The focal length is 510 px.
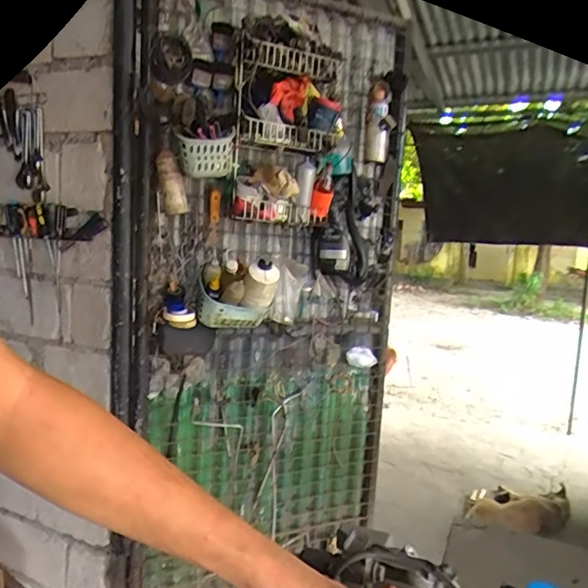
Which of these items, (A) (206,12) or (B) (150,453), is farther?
(A) (206,12)

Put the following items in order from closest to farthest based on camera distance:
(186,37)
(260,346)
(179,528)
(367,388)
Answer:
(179,528)
(186,37)
(260,346)
(367,388)

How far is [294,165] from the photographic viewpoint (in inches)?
61.44

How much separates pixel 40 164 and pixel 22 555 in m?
1.291

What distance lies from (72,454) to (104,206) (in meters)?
1.176

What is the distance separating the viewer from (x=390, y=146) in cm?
169.1

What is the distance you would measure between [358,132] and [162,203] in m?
0.705

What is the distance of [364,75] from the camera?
1636mm

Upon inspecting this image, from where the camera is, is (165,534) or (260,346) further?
(260,346)

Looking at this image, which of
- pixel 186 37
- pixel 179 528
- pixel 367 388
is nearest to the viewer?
pixel 179 528

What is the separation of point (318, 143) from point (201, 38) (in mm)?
424

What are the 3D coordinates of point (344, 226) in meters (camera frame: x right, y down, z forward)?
(0.162, -0.216, 1.630)

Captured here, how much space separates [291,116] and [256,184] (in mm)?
216

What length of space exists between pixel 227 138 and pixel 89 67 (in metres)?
0.457

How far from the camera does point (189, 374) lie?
152.8cm

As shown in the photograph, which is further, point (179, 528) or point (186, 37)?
point (186, 37)

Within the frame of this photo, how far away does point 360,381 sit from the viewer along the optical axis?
1817mm

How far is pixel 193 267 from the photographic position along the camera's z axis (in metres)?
1.511

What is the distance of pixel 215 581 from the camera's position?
166.5 centimetres

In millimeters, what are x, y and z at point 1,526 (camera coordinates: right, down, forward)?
(-1003, 796, 1748)

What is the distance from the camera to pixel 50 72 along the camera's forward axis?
1467mm

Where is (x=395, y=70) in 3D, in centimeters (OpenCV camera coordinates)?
(35.3, -77.6, 176.7)

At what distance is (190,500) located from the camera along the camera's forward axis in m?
0.393
